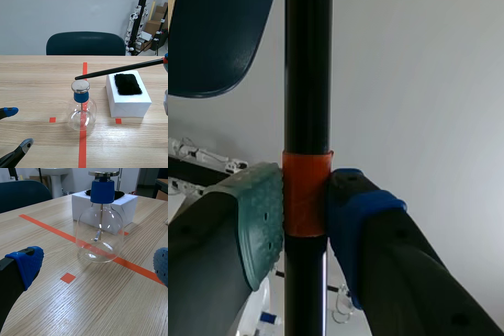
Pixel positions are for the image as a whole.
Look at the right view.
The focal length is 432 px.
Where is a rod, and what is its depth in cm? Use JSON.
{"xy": [308, 53], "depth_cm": 11.2}
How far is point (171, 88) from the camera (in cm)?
52.3
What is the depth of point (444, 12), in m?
1.20
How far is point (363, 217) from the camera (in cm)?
9.9
